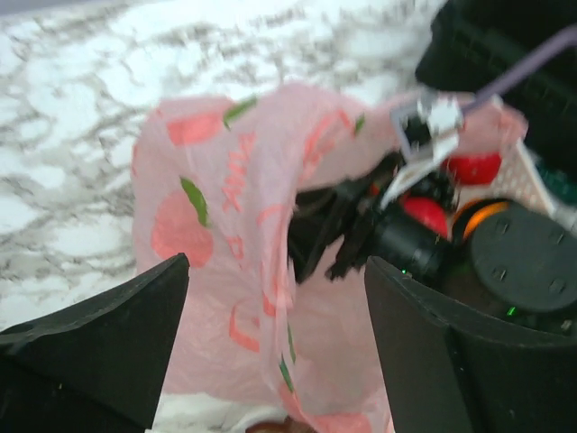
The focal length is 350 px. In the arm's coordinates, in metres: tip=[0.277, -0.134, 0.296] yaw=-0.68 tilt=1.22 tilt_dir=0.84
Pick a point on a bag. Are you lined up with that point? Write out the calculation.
Bag: at (270, 271)
Spot straight below the gripper: (264, 290)
Gap right in the image ≈ 0.004 m
Gap up in the image ≈ 0.011 m
Image right, in the arm's axes = (cos(yaw), sin(yaw)) = (cos(-0.68), sin(-0.68)) = (0.778, -0.629)
Image up, in the arm's axes = (-sin(yaw), cos(yaw)) = (0.629, 0.778)
Move = gap right * image right + gap up * image up = 0.004 * (0.778, -0.629) + 0.011 * (0.629, 0.778) = (0.010, 0.006) m
New position = tip + move = (0.277, -0.134) + (0.010, 0.006) = (0.287, -0.128) m
Length of the move = sqrt(0.010^2 + 0.006^2) = 0.012 m
Lined up (within 0.02 m)? 0.012 < 0.02, so yes
